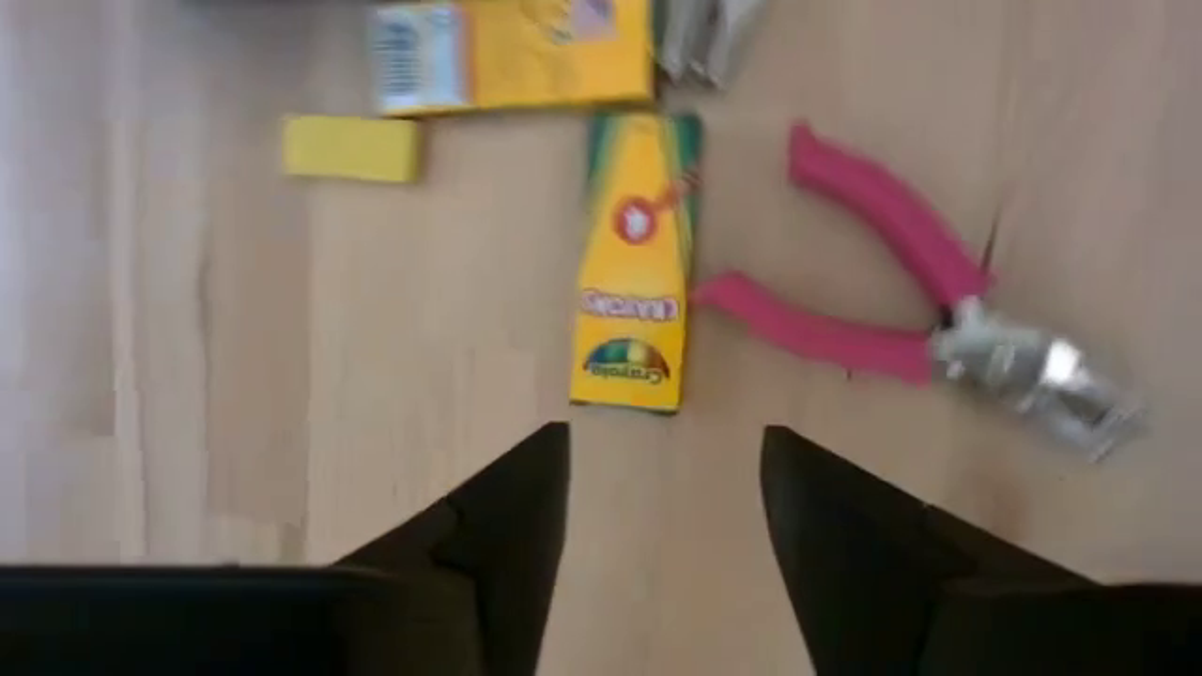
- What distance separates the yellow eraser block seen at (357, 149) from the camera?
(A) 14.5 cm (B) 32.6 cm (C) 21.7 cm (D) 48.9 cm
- C
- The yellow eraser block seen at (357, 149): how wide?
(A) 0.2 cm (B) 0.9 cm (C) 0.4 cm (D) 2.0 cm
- D
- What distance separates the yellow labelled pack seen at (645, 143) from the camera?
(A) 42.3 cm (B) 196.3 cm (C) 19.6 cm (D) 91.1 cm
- C
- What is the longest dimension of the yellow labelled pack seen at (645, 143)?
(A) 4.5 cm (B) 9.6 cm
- B
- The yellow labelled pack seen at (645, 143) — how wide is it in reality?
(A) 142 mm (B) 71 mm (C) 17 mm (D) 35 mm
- D
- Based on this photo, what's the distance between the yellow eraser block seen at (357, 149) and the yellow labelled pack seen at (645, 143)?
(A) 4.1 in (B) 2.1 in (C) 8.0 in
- A
